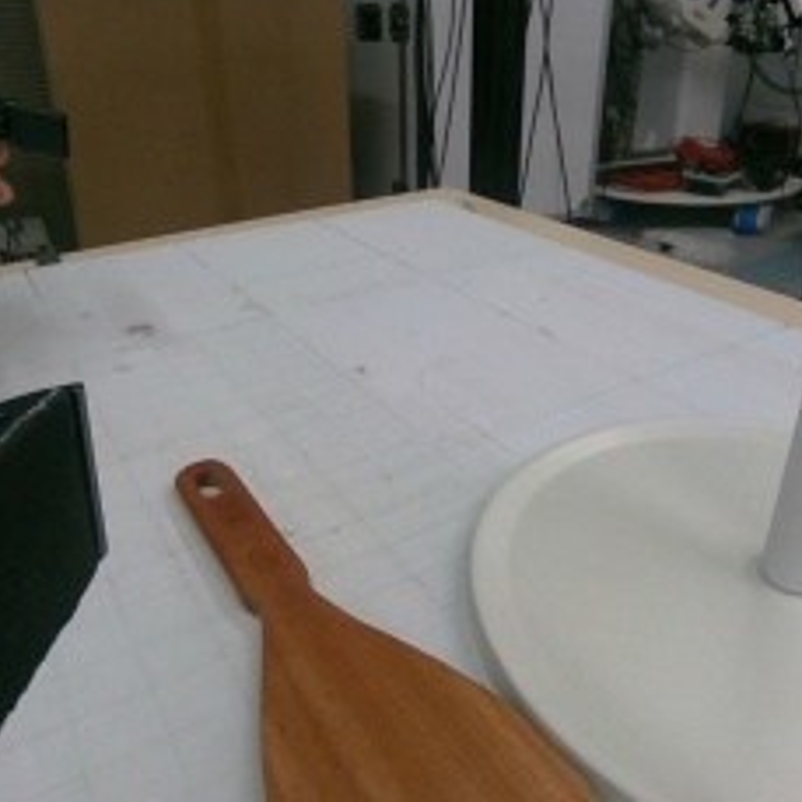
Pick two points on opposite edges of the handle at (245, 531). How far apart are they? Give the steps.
Physical span ≈ 2.3 cm
Edge pixels: (216, 549), (267, 519)
Span in pixels = √((267 - 216)² + (549 - 519)²) = 59 px
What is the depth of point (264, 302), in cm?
52.6
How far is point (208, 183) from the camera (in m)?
1.965
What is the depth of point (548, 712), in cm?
20.4
